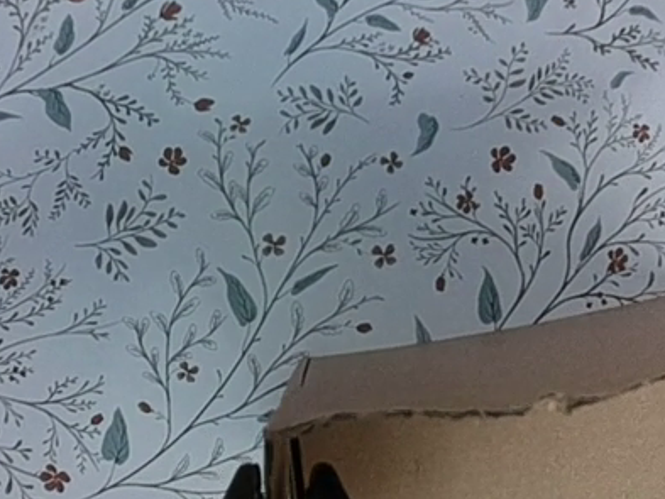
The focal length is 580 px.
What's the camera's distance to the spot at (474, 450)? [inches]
Around 5.2 inches.
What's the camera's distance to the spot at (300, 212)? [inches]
Around 12.9 inches.
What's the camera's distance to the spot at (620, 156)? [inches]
Around 13.3 inches.
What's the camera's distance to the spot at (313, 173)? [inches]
Around 13.1 inches.
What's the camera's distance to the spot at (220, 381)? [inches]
Around 12.3 inches.
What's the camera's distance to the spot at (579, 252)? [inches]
Around 12.9 inches.
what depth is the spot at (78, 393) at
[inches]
Around 12.2 inches.
